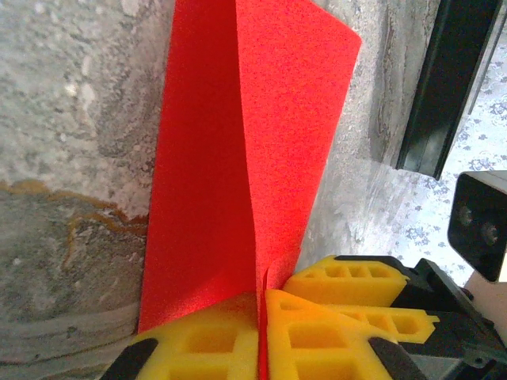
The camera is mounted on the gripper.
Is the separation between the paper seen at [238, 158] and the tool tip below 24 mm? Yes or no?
no

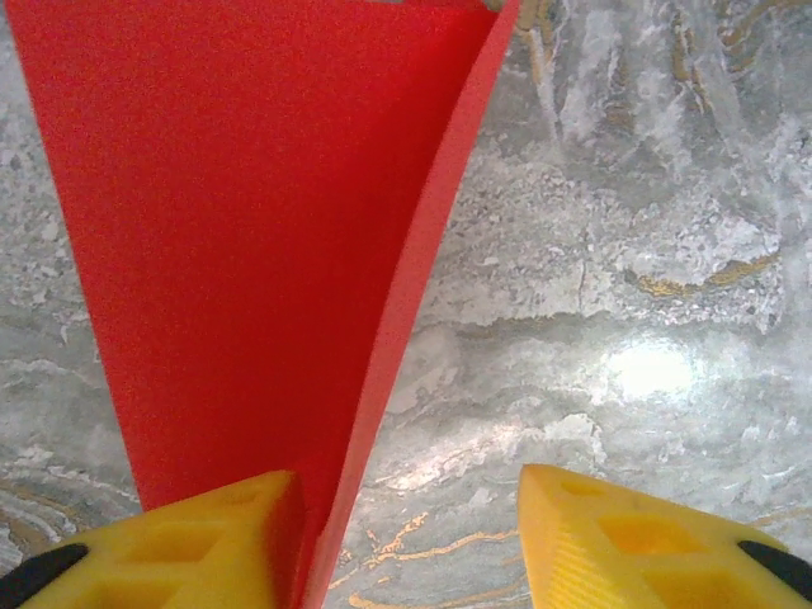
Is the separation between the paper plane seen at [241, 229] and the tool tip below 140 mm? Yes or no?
yes

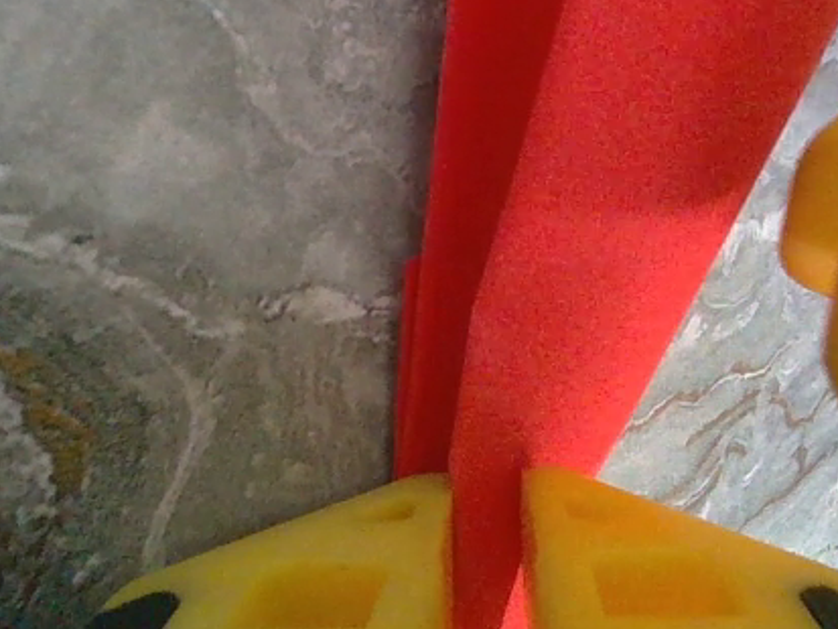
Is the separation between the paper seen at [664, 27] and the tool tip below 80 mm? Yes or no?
yes

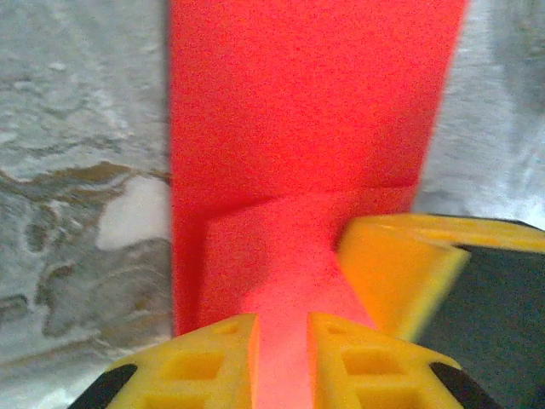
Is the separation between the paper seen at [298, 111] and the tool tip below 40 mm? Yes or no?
no

